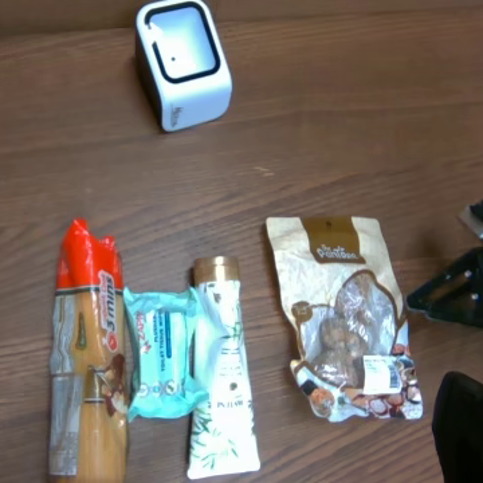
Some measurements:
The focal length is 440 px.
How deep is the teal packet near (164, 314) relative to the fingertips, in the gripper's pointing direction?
About 290 millimetres.
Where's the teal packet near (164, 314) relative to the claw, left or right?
Left.
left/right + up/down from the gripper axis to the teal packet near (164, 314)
33 millimetres left / 185 millimetres down.
